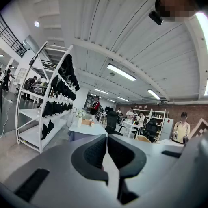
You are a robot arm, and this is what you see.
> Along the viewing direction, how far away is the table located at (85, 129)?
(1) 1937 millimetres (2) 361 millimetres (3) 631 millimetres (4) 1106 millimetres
(4) 1106 millimetres
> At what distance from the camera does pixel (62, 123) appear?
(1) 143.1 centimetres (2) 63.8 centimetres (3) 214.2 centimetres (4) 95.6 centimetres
(3) 214.2 centimetres
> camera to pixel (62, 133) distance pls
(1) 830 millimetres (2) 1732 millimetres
(2) 1732 millimetres
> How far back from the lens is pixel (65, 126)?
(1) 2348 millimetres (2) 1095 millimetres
(1) 2348 millimetres
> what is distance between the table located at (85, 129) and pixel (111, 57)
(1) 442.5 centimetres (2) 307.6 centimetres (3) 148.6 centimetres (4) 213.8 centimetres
(4) 213.8 centimetres
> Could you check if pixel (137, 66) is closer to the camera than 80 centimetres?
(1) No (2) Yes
(1) No
